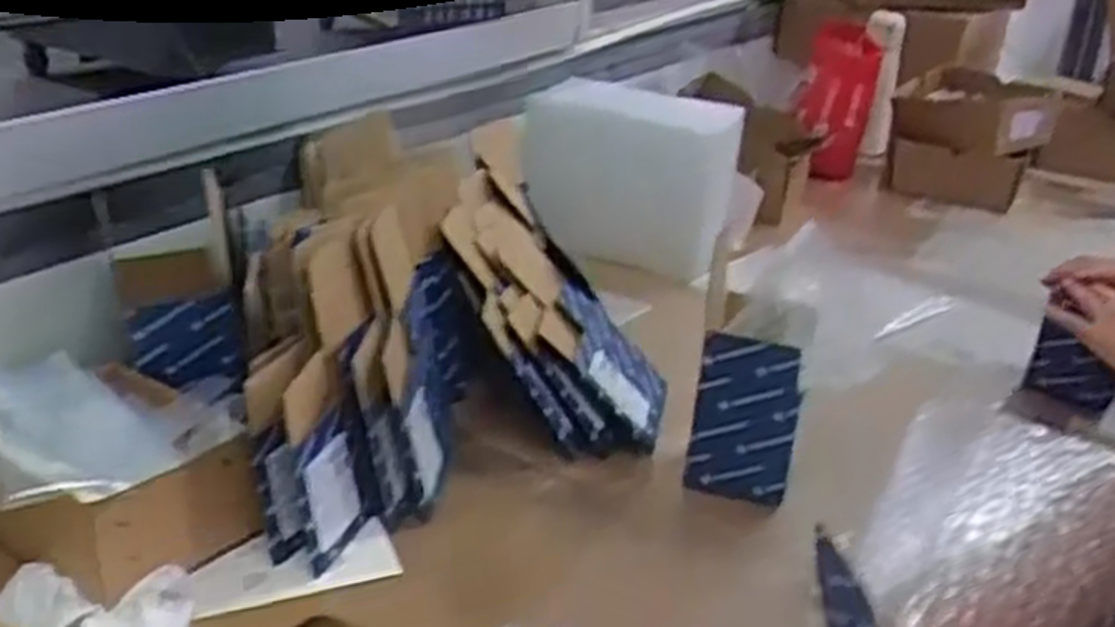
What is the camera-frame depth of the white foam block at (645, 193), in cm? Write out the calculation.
Edges: (521, 154), (732, 193)
Actual span parallel to the image plane ≈ 29.7 cm
Span in pixels = √((732 − 521)² + (193 − 154)²) = 215 px
Focal length ≈ 1140 px
Depth = focal length × actual span ÷ span in pixels = 1140 × 29.7 ÷ 215 = 157.5 cm
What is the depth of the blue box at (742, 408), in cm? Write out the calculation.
Edges: (758, 340), (730, 499)
Actual span parallel to the image plane ≈ 14.0 cm
Span in pixels = √((758 − 730)² + (499 − 340)²) = 161 px
Depth = focal length × actual span ÷ span in pixels = 1140 × 14.0 ÷ 161 = 99.1 cm
